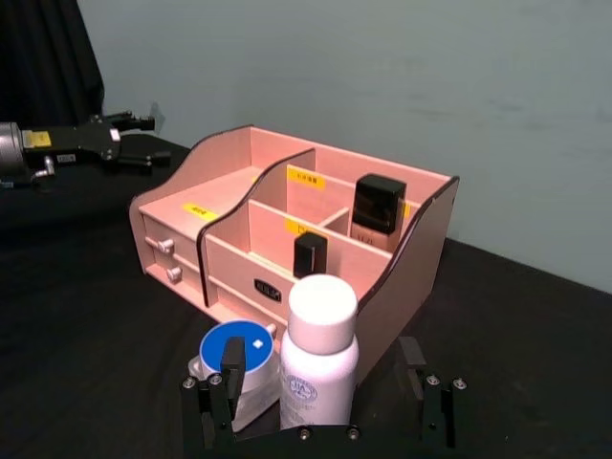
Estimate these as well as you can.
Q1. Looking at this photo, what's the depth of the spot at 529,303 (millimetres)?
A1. 406 millimetres.

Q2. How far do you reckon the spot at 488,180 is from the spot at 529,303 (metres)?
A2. 0.162 metres.

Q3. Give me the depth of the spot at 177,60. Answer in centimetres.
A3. 76.1 centimetres.

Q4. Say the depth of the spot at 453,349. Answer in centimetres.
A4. 34.9 centimetres.

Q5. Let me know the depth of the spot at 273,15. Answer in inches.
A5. 22.9 inches.

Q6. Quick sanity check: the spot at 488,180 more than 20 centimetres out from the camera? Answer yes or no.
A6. Yes.

